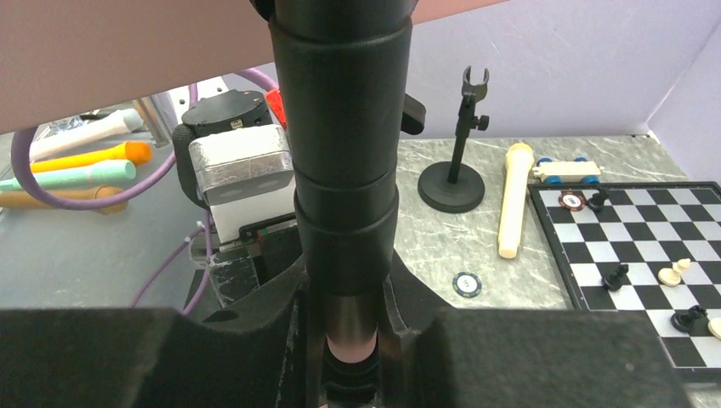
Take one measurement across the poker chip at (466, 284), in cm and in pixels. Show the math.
Physical size ≈ 3.9 cm
Edges: (457, 274), (477, 295)
Apparent size = √((477 - 457)² + (295 - 274)²) = 29 px
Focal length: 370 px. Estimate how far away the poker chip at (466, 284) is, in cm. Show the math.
Distance = focal length × physical size / apparent size = 370 × 3.9 / 29 = 49.8 cm
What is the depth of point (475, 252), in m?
0.56
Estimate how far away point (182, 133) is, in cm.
21.6
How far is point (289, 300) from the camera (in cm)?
8.4
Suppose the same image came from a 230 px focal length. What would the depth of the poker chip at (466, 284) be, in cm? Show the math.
Distance = focal length × physical size / apparent size = 230 × 3.9 / 29 = 30.9 cm
